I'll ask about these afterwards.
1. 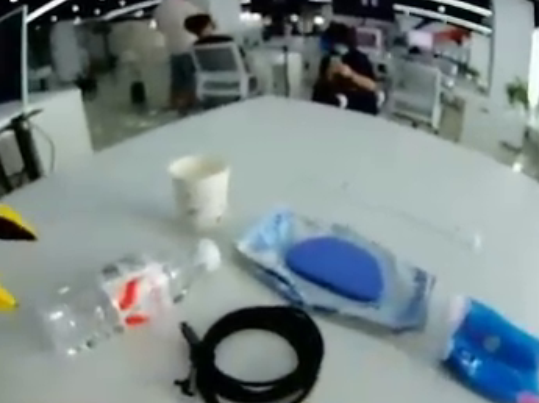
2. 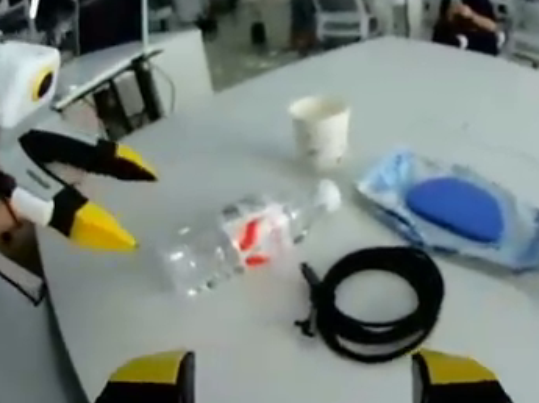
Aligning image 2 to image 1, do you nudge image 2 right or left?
left
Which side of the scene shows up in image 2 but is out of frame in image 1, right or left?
left
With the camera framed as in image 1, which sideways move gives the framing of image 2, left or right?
left
